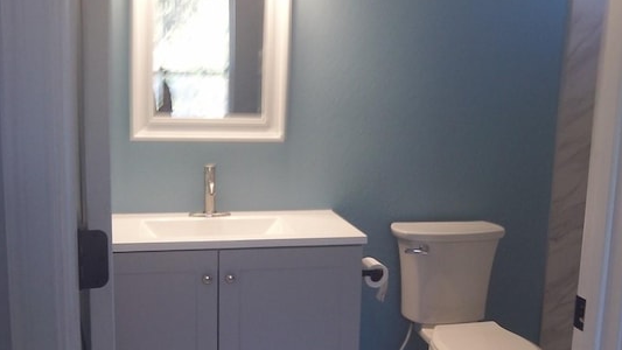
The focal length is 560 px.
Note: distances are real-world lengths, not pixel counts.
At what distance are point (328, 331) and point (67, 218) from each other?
1144 mm

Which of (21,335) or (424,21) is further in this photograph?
(424,21)

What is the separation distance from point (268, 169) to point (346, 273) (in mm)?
545

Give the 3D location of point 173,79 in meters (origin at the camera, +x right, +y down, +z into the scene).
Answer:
(-0.48, -0.33, 1.97)

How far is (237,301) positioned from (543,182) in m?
1.37

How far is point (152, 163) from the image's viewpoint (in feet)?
6.54

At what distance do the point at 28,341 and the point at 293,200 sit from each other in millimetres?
1390

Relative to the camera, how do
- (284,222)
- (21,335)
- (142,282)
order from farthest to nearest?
1. (284,222)
2. (142,282)
3. (21,335)

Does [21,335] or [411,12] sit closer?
[21,335]

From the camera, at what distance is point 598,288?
0.92 metres

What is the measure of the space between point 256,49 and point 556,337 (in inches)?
66.4

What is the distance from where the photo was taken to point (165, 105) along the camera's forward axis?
1.97m

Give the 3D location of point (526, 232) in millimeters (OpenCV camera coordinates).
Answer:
(897, 240, 2312)

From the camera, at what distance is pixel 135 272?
5.28 feet

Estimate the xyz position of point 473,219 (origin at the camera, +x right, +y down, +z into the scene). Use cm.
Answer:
(66, 18, 226)

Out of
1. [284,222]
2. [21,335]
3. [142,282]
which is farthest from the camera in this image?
[284,222]

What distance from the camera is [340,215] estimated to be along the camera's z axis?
2.14 metres

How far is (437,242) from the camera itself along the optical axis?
6.75 ft

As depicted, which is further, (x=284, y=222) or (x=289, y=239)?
(x=284, y=222)

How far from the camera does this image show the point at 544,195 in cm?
230

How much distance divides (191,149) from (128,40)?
0.43 m

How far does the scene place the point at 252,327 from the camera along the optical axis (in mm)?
1701

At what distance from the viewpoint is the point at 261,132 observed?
6.69 ft
